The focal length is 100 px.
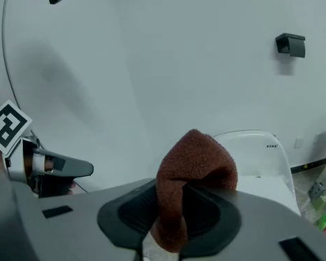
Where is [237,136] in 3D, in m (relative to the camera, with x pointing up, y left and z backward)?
(-0.025, -0.312, -0.378)

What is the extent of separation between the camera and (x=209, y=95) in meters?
0.612

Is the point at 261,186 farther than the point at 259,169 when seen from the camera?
No

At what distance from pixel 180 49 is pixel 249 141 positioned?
657mm

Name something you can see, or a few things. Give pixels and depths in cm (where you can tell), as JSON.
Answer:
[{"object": "toilet", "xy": [260, 152], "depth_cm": 33.4}, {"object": "black fixture", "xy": [290, 45]}, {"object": "cloth", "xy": [195, 162], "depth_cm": 7.5}]

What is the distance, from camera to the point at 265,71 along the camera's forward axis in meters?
0.402

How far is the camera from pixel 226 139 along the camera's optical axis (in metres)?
0.399

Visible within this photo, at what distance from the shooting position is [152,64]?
2.194 ft

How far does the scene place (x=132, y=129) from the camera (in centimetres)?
80.1

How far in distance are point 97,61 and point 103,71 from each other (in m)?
0.073

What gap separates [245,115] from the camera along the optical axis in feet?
1.833

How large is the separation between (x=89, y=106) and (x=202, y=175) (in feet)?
2.155

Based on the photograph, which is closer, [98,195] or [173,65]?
[98,195]

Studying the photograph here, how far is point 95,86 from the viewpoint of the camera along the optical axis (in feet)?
1.795

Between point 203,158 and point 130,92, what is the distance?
2.764 feet

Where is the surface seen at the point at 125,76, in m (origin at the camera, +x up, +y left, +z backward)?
(0.420, 0.300, -0.750)

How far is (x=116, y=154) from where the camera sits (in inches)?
26.08
